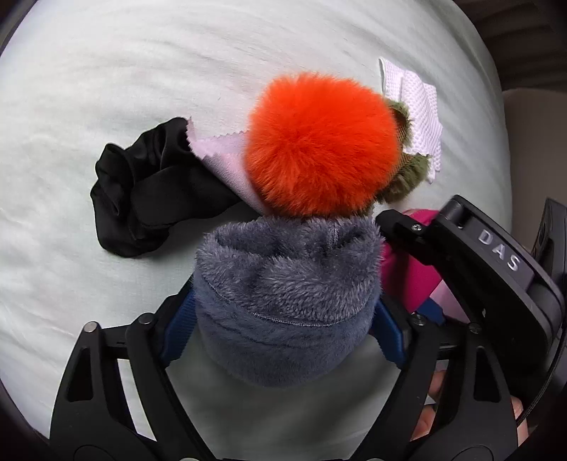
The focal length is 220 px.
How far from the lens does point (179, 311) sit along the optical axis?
0.075 meters

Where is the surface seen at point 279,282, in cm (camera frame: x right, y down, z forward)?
(-0.2, 1.8, 6.2)

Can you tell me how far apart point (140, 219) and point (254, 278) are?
0.177ft

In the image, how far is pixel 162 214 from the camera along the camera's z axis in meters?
0.080

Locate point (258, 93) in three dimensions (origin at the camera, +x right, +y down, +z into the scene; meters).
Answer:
(-0.015, -0.071, 0.108)

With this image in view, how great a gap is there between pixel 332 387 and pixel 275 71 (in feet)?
0.807

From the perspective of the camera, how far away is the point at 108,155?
2.66 inches

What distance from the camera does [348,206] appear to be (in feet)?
0.260

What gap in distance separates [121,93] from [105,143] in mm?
29

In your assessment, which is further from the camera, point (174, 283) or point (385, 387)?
point (385, 387)

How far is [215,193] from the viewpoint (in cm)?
8.9

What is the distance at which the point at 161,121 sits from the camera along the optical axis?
9.2cm

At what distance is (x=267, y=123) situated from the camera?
77 mm

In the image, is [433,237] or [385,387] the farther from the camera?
[385,387]

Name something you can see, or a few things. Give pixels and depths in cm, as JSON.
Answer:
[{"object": "orange pompom", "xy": [319, 142], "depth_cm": 7.1}, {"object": "grey fleece", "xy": [287, 301], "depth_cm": 6.0}]

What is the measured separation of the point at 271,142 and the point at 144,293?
0.330ft

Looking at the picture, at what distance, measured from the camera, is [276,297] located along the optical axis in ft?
0.199

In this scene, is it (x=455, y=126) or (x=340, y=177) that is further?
(x=455, y=126)
